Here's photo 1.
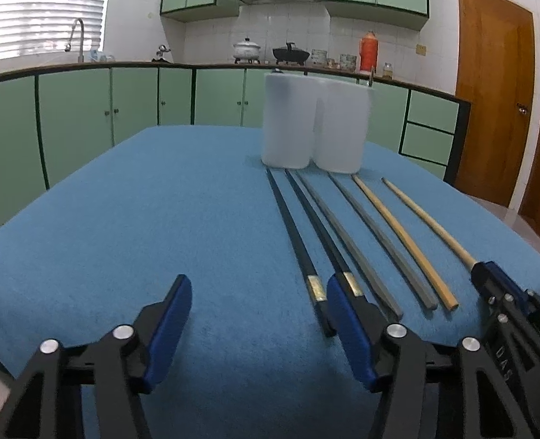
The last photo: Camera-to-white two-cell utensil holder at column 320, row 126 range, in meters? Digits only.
0.331
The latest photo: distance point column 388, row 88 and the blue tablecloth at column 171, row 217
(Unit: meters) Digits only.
1.764
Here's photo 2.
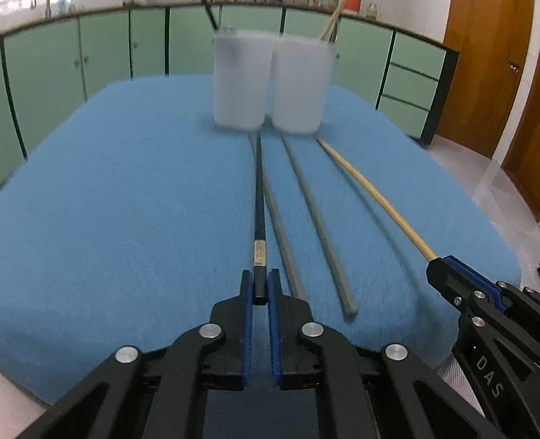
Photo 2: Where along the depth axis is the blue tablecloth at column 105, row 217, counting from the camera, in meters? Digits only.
0.184
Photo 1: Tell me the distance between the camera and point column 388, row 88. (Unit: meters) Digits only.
1.496
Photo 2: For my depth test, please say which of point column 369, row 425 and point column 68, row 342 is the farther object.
point column 68, row 342
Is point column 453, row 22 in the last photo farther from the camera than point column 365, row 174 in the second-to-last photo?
Yes.
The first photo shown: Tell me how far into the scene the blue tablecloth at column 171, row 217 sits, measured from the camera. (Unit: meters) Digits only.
0.211
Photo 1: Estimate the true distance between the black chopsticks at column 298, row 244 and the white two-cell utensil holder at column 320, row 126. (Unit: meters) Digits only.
0.203
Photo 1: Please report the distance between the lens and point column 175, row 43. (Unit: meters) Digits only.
2.189
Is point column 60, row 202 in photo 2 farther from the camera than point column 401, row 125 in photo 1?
No.
